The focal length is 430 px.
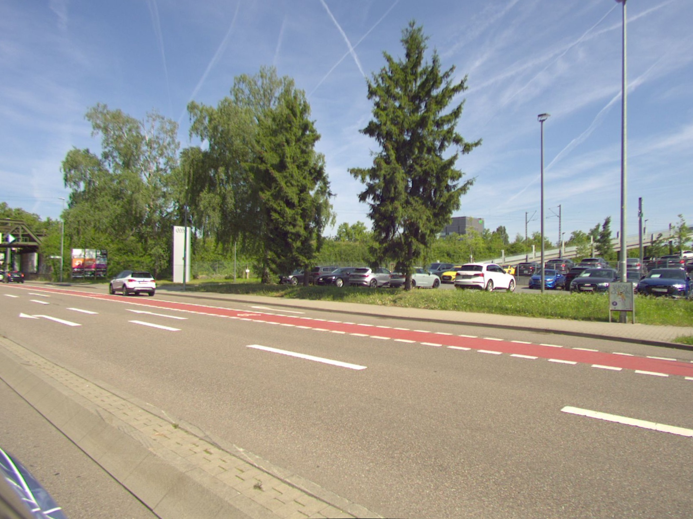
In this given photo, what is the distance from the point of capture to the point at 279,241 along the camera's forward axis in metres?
25.7

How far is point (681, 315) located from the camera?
13.2m

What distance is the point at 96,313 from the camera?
15.8m

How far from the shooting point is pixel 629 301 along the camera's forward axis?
42.8 ft

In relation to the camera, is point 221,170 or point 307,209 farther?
point 221,170

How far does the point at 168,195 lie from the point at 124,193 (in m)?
4.35

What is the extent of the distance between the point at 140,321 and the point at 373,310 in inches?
355

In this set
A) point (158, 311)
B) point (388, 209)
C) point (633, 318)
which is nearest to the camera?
point (633, 318)

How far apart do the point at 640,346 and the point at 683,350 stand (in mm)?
834

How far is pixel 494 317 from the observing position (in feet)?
50.3

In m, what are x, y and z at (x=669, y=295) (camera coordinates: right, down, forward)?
(11.97, 1.30, 15.63)

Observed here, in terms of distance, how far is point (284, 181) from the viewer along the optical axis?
25.0 m

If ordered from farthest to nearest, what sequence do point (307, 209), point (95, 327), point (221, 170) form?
1. point (221, 170)
2. point (307, 209)
3. point (95, 327)

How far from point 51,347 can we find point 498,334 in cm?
1039

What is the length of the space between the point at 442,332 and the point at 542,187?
455 inches

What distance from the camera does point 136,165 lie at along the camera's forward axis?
46098 mm

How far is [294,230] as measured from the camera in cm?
2498

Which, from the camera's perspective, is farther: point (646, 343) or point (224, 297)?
point (224, 297)

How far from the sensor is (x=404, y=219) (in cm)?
2010

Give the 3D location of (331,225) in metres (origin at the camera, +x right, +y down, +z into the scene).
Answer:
(-1.14, -2.63, 34.10)

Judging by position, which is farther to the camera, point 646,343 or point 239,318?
point 239,318

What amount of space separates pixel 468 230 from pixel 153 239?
33.4 metres

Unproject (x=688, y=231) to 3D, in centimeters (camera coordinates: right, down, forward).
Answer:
(3125, -253, 3851)
